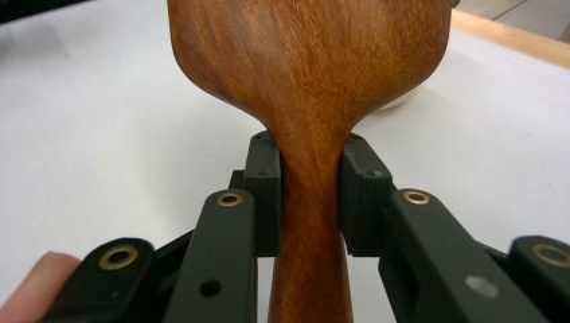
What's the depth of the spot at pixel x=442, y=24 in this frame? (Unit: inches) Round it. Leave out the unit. 3
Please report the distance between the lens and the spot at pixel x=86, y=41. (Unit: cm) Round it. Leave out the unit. 37
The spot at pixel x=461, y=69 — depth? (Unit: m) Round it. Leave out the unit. 0.29
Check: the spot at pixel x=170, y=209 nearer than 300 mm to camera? Yes
